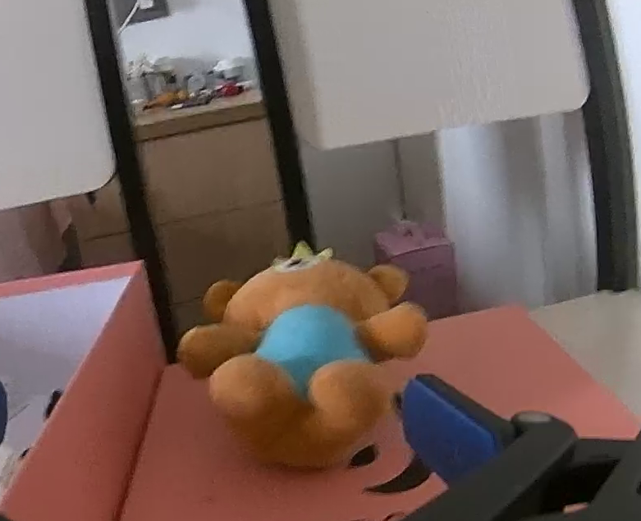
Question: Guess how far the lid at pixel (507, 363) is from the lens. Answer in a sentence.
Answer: Its depth is about 42.2 cm.

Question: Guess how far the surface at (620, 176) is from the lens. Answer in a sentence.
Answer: Its depth is about 55.7 cm.

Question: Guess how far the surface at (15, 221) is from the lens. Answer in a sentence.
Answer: Its depth is about 96.2 cm.

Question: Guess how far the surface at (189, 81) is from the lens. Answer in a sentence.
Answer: Its depth is about 129.9 cm.

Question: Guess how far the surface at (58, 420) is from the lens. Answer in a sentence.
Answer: Its depth is about 25.7 cm.

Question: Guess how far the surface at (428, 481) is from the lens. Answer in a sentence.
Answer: Its depth is about 31.4 cm.

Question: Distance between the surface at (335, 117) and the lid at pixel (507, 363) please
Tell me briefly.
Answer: ~24.7 cm

